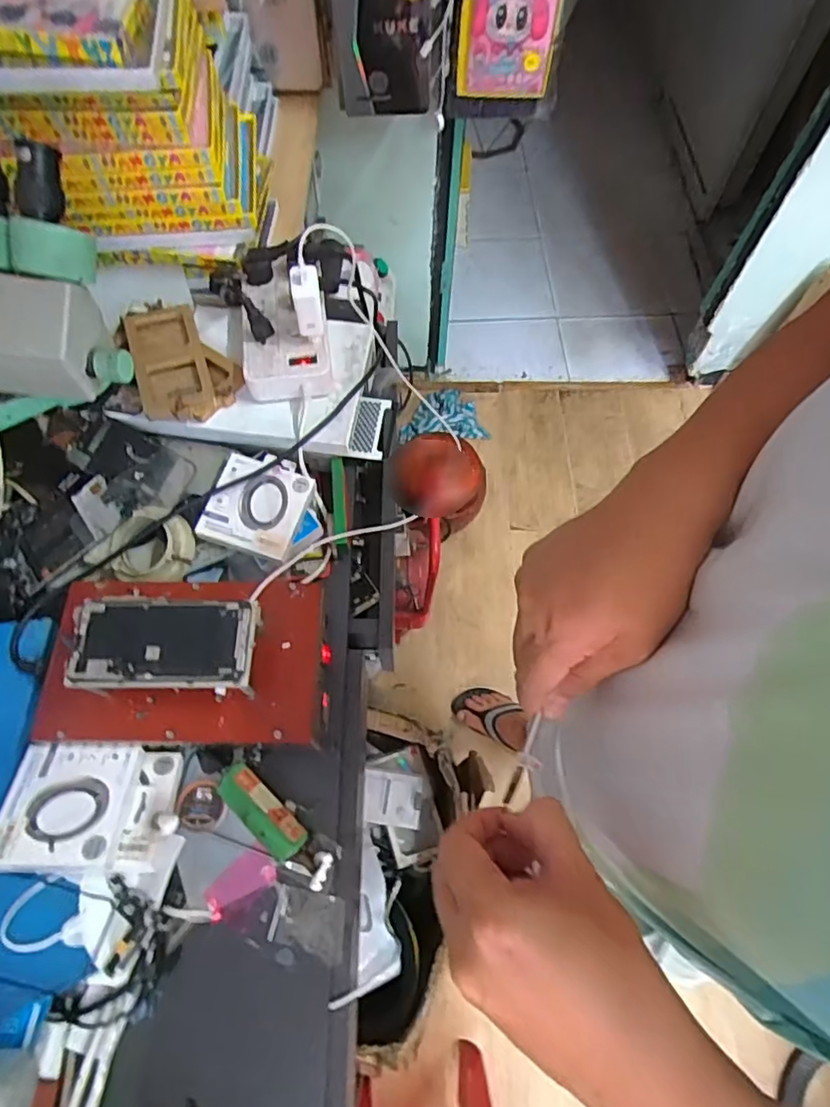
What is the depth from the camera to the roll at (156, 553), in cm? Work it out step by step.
Edges: (113, 563), (193, 562)
Real span across the view ~ 9.0 cm
Apparent span = sqrt((193 - 113)**2 + (563 - 562)**2) = 80 px
Focal length ~ 580 px
Distance = focal length * real span / apparent span = 580 * 9.0 / 80 = 65.2 cm
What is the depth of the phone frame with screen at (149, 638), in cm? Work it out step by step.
Edges: (73, 643), (254, 646)
Real span across the view ~ 16.3 cm
Apparent span = sqrt((254 - 73)**2 + (646 - 643)**2) = 181 px
Distance = focal length * real span / apparent span = 580 * 16.3 / 181 = 52.2 cm
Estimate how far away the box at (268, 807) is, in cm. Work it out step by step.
Edges: (225, 771), (299, 853)
Real span across the view ~ 10.8 cm
Apparent span = sqrt((299 - 225)**2 + (853 - 771)**2) = 110 px
Distance = focal length * real span / apparent span = 580 * 10.8 / 110 = 56.9 cm
